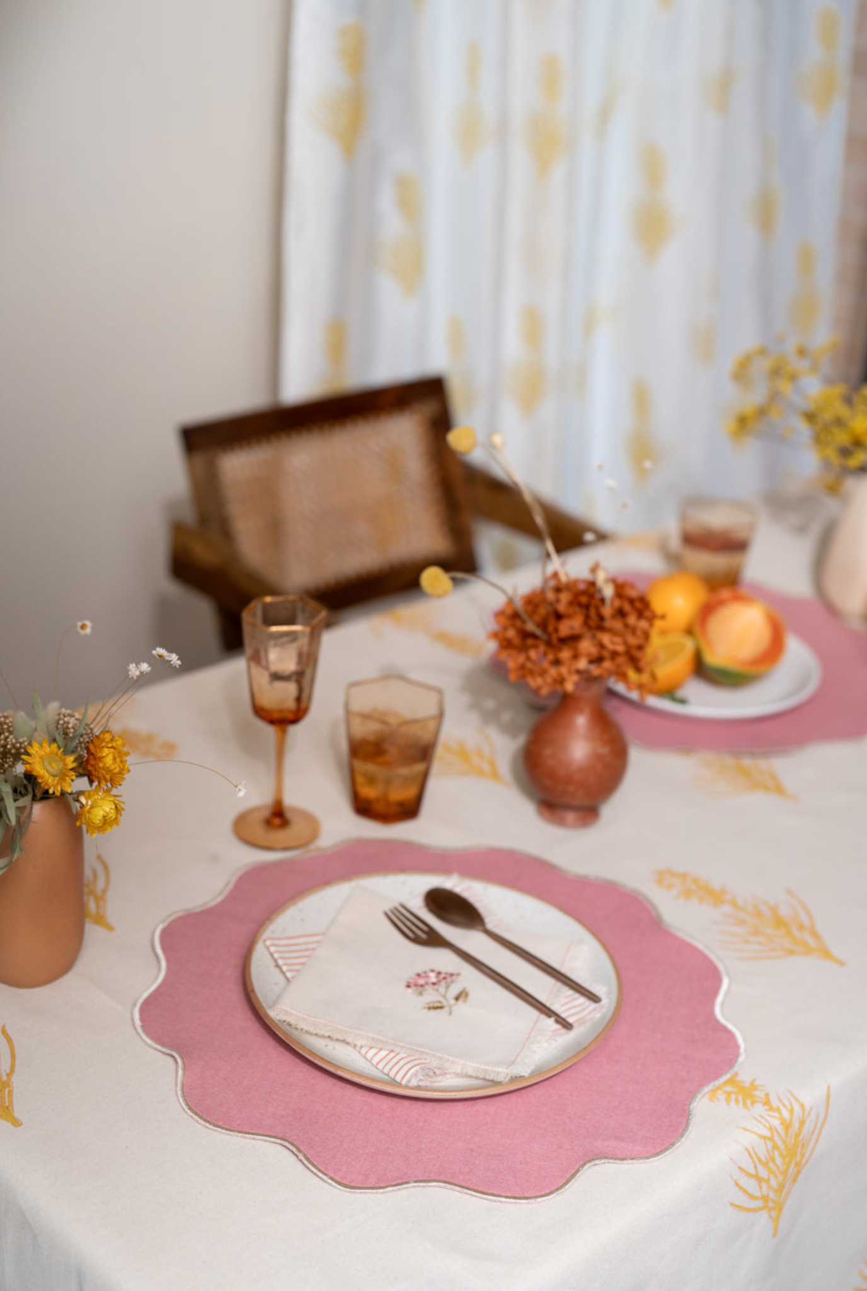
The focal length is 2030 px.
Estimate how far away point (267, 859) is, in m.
1.405
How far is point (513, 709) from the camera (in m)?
1.634
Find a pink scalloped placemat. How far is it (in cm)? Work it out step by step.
Position in the image: (424, 1130)
Opposite edges: (136, 1016), (734, 1063)
Apparent span = sqrt((734 - 136)^2 + (1063 - 1016)^2) = 600 px
Real span: about 36.0 cm
Depth = focal length * real span / apparent span = 2030 * 36.0 / 600 = 121.8 cm
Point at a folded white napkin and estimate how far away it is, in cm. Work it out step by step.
Position in the image: (428, 997)
Opposite edges: (281, 966), (593, 1017)
Apparent span = sqrt((593 - 281)^2 + (1017 - 966)^2) = 316 px
Real span: about 19.5 cm
Depth = focal length * real span / apparent span = 2030 * 19.5 / 316 = 125.3 cm
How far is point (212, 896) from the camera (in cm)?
136.3
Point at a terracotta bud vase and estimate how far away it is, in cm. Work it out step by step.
Position in the image: (576, 757)
Opposite edges: (565, 825), (588, 681)
Apparent span = sqrt((588 - 565)^2 + (825 - 681)^2) = 146 px
Real span: about 10.4 cm
Depth = focal length * real span / apparent span = 2030 * 10.4 / 146 = 144.6 cm
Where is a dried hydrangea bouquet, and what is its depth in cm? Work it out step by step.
Position in the image: (564, 662)
Opposite edges: (498, 434), (595, 817)
Apparent span = sqrt((595 - 498)^2 + (817 - 434)^2) = 395 px
Real span: about 27.7 cm
Depth = focal length * real span / apparent span = 2030 * 27.7 / 395 = 142.4 cm
